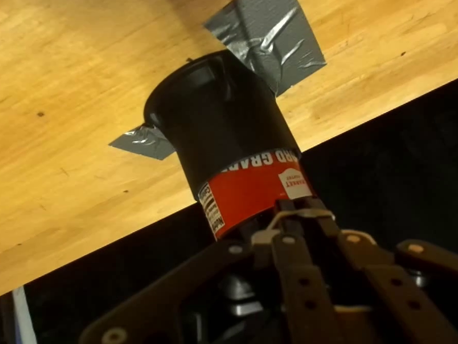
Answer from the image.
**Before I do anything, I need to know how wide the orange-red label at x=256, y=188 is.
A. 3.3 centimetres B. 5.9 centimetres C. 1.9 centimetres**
A.

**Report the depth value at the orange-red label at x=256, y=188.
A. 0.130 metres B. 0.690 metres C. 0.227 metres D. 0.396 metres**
C.

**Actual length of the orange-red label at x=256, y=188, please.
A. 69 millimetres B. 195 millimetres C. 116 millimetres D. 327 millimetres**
A.

